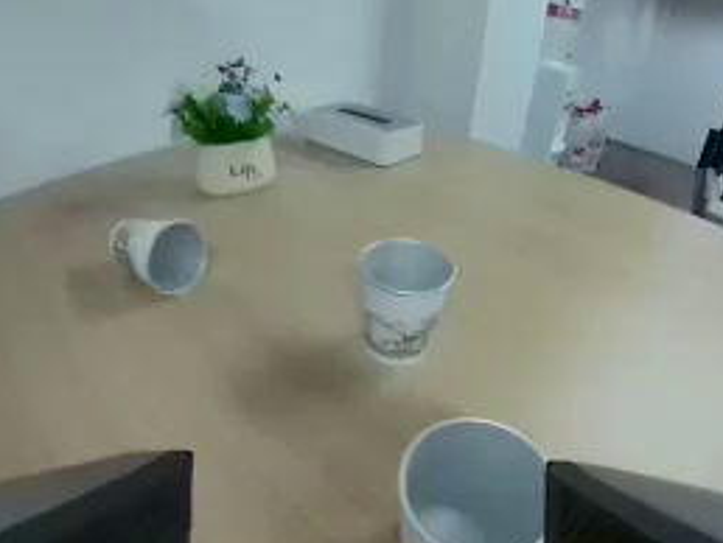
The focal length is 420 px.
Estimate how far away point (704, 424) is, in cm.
29.5
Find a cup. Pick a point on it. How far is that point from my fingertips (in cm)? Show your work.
Where the fingertips would meet: pixel (330, 458), depth ≈ 10.7 cm
Cup: pixel (404, 275), depth ≈ 35.3 cm
Ahead = object depth − fingertip depth = 35.3 − 10.7 = 24.6 cm
Right of the fingertips ≈ 4.7 cm
Down from the fingertips ≈ -3.9 cm
Straight-line distance = √(ahead² + right² + down²) = √(24.6² + 4.7² + (-3.9)²) = 25.3 cm
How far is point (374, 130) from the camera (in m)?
0.710
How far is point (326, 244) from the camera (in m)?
0.509
